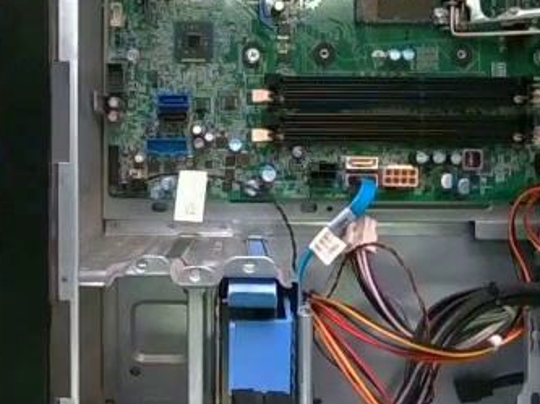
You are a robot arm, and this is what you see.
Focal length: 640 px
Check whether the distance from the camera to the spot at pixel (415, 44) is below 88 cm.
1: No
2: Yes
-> 2: Yes
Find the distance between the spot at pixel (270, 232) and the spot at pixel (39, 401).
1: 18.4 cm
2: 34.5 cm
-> 1: 18.4 cm
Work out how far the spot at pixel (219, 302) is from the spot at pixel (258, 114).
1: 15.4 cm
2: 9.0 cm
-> 1: 15.4 cm
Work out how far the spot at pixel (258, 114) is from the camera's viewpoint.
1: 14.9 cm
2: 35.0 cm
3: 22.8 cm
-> 2: 35.0 cm
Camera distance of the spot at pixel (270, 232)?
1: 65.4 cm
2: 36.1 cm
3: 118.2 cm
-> 2: 36.1 cm
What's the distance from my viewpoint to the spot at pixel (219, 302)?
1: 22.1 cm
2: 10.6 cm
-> 1: 22.1 cm
